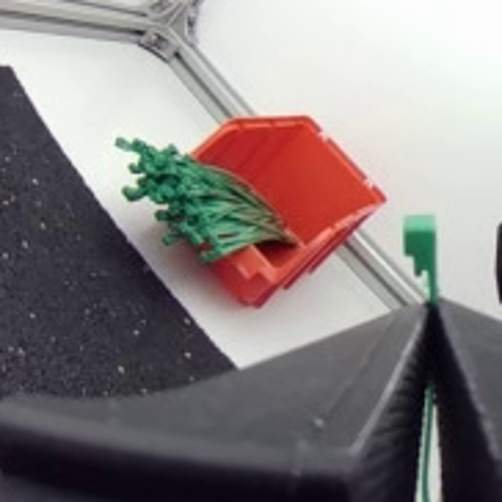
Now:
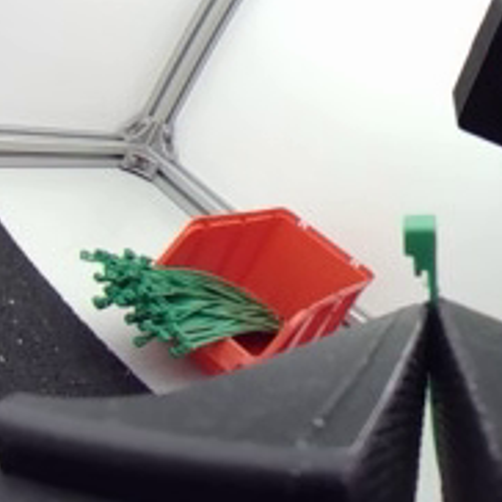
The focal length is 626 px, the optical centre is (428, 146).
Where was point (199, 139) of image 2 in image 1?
[225, 28]
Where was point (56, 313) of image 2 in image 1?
[79, 197]
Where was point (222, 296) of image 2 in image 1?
[244, 199]
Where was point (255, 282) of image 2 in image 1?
[265, 183]
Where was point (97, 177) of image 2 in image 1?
[116, 52]
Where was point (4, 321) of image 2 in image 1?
[27, 202]
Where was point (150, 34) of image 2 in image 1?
out of view
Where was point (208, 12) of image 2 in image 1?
out of view
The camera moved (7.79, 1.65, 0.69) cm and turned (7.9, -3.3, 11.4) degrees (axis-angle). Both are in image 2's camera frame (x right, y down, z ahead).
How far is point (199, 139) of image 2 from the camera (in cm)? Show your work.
Same point in image 1: (225, 28)
Lens distortion: too large to triangulate
Depth ~ 90.9 cm
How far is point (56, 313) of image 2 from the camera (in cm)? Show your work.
Same point in image 1: (79, 197)
Lens distortion: too large to triangulate
Depth ~ 47.1 cm
